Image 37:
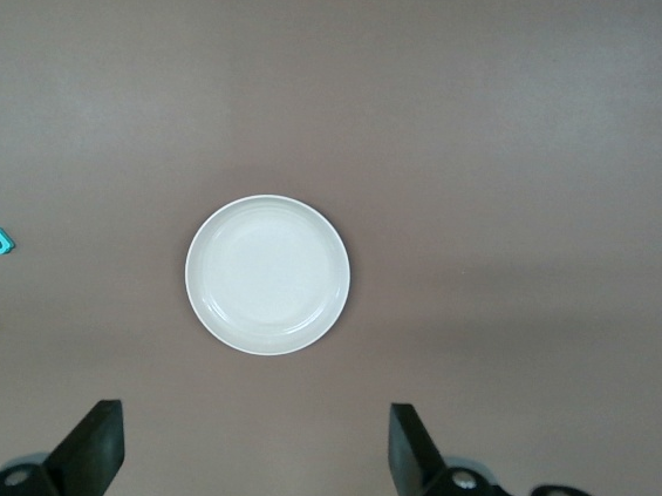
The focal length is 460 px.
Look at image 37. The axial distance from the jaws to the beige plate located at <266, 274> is 0.403 m.
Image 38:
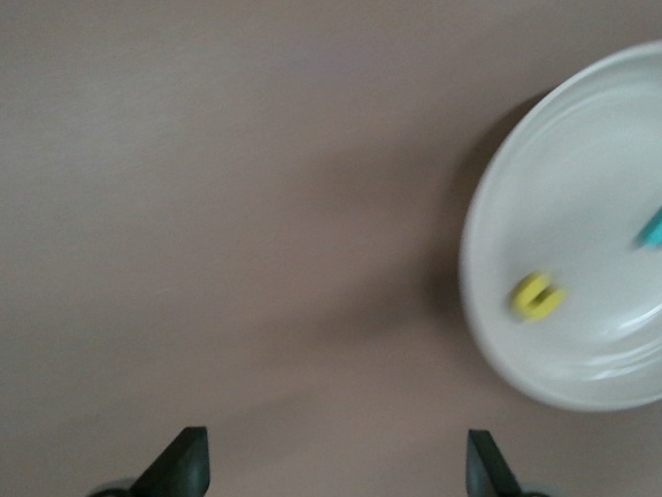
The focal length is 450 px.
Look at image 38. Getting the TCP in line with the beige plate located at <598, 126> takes 0.132 m to the right and 0.131 m up.
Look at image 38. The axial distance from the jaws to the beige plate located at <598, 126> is 0.085 m.
